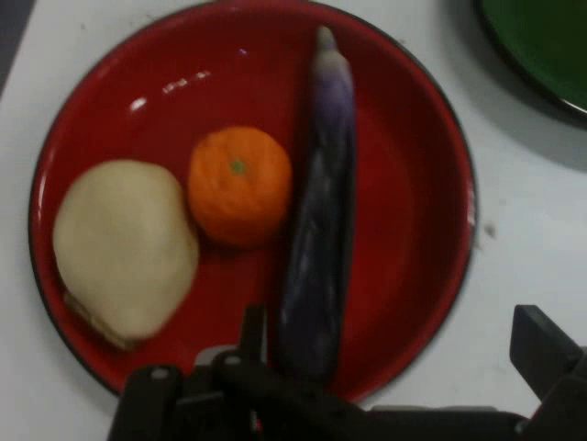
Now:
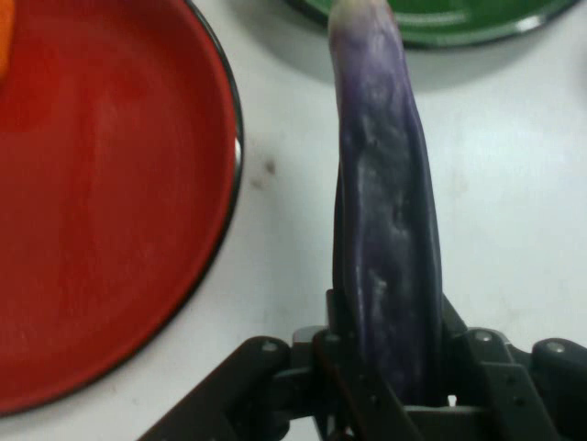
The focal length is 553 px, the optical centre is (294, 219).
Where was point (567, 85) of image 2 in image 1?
out of view
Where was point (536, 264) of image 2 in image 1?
out of view
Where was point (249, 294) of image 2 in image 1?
[463, 344]
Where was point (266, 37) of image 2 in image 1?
[493, 112]
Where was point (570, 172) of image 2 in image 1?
out of view
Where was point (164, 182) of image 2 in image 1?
[393, 231]
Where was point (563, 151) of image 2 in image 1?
out of view
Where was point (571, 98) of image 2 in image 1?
out of view
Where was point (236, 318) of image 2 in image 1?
[450, 364]
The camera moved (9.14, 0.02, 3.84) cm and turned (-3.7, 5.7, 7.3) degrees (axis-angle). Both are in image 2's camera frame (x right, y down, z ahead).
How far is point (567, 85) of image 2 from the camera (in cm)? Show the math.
Same point in image 1: out of view, so can't triangulate
Depth ≈ 30.0 cm
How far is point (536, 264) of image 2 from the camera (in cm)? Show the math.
Same point in image 1: out of view, so can't triangulate
Depth ≈ 28.3 cm
